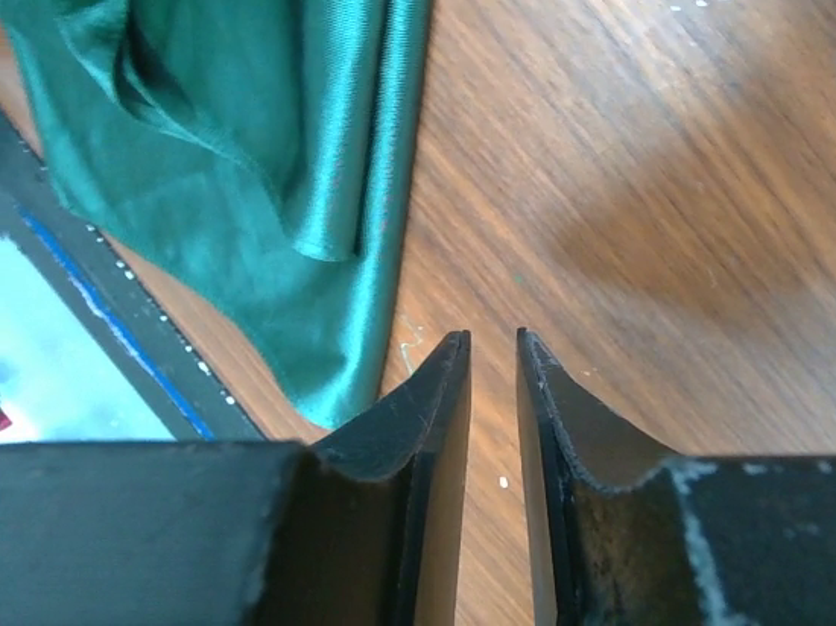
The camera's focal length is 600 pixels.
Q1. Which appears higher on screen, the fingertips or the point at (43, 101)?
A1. the point at (43, 101)

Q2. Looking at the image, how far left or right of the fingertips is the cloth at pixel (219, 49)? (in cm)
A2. 9.4 to the left

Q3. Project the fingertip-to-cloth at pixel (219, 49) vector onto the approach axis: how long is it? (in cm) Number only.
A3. 10.8

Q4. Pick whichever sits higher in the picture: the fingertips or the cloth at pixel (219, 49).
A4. the cloth at pixel (219, 49)

